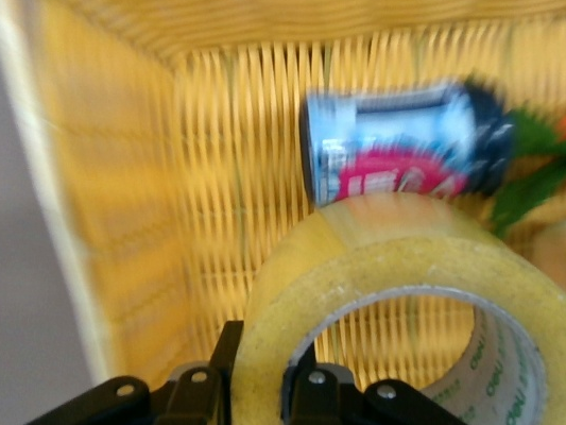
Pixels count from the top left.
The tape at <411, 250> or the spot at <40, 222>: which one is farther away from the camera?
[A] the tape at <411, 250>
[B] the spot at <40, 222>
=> [B]
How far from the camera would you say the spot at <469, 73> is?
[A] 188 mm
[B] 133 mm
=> [A]
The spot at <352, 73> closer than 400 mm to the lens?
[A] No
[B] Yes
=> [B]
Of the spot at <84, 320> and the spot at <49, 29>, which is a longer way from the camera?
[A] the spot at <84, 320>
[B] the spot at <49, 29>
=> [A]
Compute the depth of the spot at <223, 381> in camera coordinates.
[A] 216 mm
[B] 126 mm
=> [B]
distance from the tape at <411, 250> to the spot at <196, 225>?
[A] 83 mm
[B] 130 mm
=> [B]
